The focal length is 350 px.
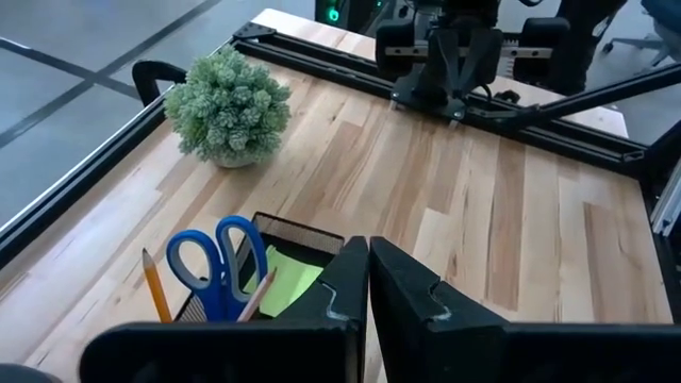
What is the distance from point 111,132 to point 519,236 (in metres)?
1.865

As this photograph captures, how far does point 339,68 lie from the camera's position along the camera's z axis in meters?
0.635

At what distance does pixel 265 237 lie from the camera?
0.418m

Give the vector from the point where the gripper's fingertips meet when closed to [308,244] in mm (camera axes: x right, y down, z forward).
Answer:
(-52, 40, 303)

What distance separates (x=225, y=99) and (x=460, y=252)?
1.100 feet

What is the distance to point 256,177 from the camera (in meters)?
0.477

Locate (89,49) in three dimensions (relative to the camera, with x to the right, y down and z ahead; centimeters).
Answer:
(-152.6, -87.5, 205.6)

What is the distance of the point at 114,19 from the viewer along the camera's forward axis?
7.454ft

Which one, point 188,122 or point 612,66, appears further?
point 612,66

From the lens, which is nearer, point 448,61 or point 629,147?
point 448,61

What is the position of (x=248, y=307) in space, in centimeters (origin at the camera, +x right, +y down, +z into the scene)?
(-6.9, 8.3, 25.2)

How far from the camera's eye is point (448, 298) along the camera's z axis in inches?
2.60

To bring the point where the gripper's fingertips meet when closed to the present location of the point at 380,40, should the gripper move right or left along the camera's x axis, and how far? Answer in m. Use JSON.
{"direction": "right", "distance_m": 0.032}

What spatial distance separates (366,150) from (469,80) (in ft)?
0.672

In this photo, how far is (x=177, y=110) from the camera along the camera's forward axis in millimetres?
406

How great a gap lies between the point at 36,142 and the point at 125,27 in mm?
1063

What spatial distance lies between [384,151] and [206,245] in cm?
33.7

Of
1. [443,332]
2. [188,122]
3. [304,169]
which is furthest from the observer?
[304,169]

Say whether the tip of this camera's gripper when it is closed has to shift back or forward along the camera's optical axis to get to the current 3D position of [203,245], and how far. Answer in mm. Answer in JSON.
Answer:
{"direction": "forward", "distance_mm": 150}

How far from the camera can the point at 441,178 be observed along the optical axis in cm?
51.2

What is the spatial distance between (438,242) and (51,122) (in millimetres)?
2028

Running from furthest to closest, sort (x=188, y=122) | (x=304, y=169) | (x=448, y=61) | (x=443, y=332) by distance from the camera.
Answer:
1. (x=304, y=169)
2. (x=188, y=122)
3. (x=448, y=61)
4. (x=443, y=332)

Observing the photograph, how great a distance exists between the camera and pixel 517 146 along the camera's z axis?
1.881ft

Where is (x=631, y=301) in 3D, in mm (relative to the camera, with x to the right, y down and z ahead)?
(353, 131, 417)

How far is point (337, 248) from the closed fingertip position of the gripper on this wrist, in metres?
0.296

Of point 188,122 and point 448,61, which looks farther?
point 188,122

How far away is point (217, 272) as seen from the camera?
264 millimetres
